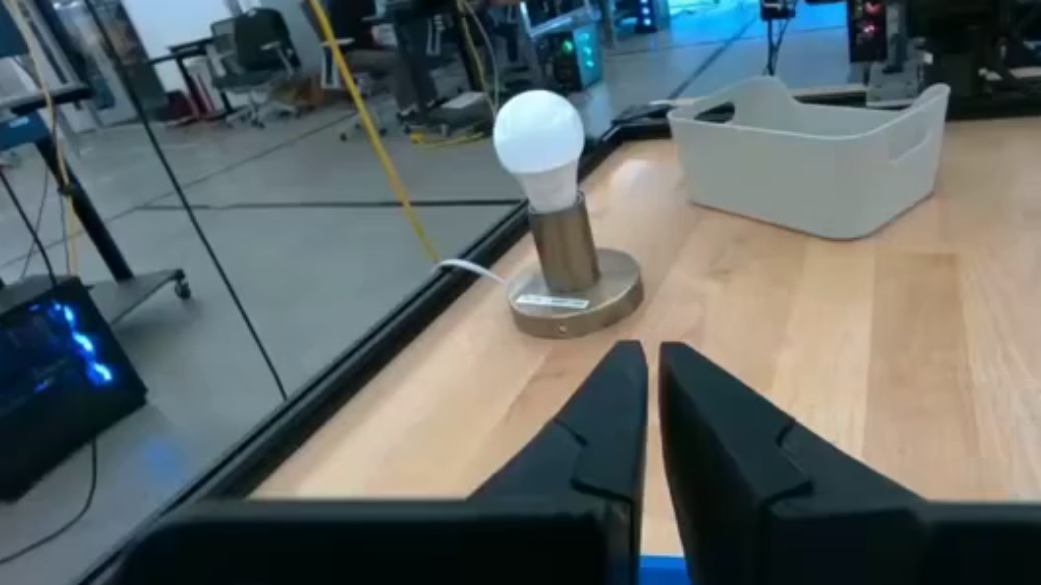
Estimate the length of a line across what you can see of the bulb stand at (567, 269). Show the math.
Real span ≈ 8.4 cm
Endpoints: (549, 213), (589, 333)
Apparent span = √((589 − 549)² + (333 − 213)²) = 126 px
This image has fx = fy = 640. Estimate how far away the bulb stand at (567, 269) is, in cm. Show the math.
Depth = focal length × real span / apparent span = 640 × 8.4 / 126 = 42.7 cm
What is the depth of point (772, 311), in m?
0.414
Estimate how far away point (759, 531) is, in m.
0.060
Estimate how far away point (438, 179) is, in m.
3.556
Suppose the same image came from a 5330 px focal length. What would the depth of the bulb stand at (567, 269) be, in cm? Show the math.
Depth = focal length × real span / apparent span = 5330 × 8.4 / 126 = 355.3 cm
